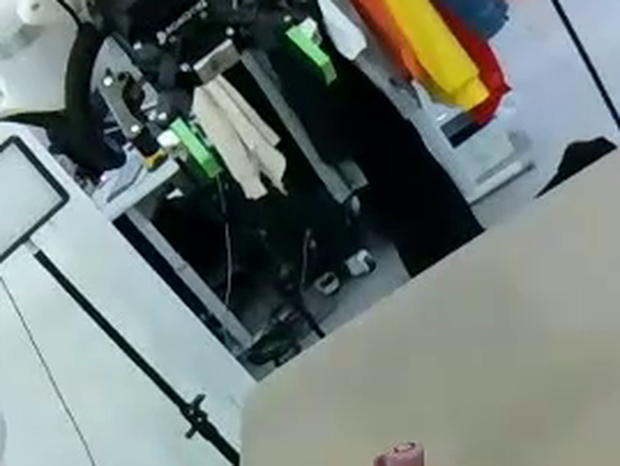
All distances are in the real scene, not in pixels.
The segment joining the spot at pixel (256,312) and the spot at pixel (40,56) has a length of 114 inches.
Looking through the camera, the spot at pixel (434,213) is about 82 inches away.
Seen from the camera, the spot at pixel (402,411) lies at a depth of 31 inches.
